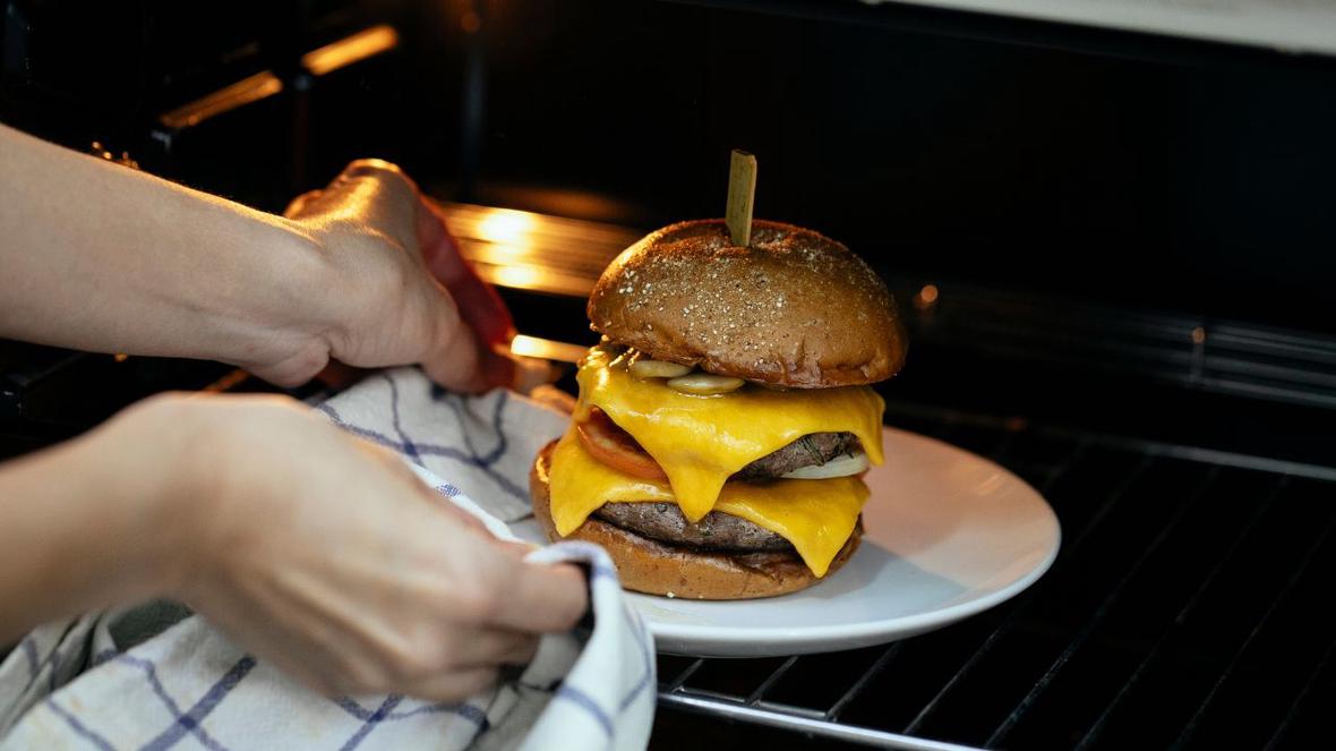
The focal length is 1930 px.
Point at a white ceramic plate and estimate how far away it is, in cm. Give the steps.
Location: (898, 564)
Edges: (658, 645), (1046, 504)
Span in pixels = √((1046 − 658)² + (645 − 504)²) = 413 px
True span ≈ 14.5 cm
Depth = focal length × true span / span in pixels = 1930 × 14.5 / 413 = 67.8 cm
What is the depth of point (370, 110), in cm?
74.1
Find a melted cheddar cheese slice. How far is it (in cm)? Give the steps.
Location: (746, 500)
Edges: (550, 476), (855, 521)
Span in pixels = √((855 − 550)² + (521 − 476)²) = 308 px
True span ≈ 10.6 cm
Depth = focal length × true span / span in pixels = 1930 × 10.6 / 308 = 66.4 cm
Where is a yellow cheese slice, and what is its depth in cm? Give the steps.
Location: (720, 424)
Edges: (576, 416), (881, 432)
Span in pixels = √((881 − 576)² + (432 − 416)²) = 305 px
True span ≈ 10.4 cm
Depth = focal length × true span / span in pixels = 1930 × 10.4 / 305 = 65.8 cm
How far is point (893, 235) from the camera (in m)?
0.85
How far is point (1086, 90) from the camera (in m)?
0.81
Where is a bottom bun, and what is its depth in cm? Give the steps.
Location: (679, 559)
Edges: (534, 515), (833, 572)
Span in pixels = √((833 − 534)² + (572 − 515)²) = 304 px
True span ≈ 10.3 cm
Depth = focal length × true span / span in pixels = 1930 × 10.3 / 304 = 65.4 cm
